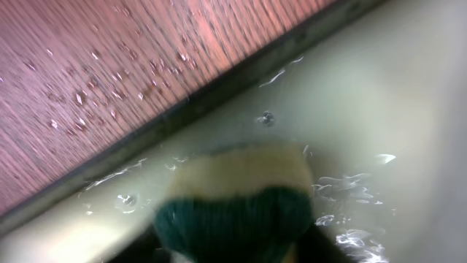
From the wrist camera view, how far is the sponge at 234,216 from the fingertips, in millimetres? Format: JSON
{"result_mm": 19}
